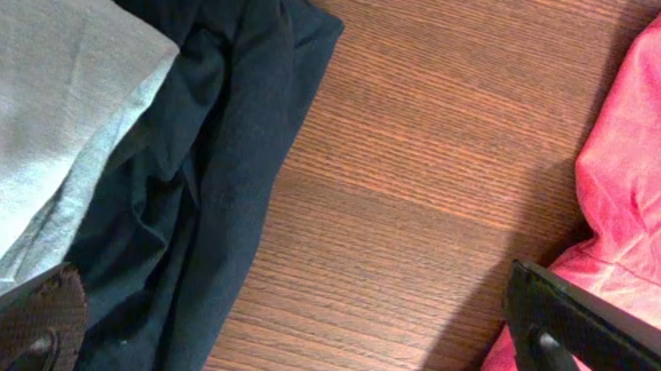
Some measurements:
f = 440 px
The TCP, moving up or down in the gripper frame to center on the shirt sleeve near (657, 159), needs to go 4.0 cm down.
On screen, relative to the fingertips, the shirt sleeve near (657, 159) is higher.
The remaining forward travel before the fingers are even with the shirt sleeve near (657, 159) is 12.5 cm.
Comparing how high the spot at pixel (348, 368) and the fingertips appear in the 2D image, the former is lower.
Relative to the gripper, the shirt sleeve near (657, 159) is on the right.
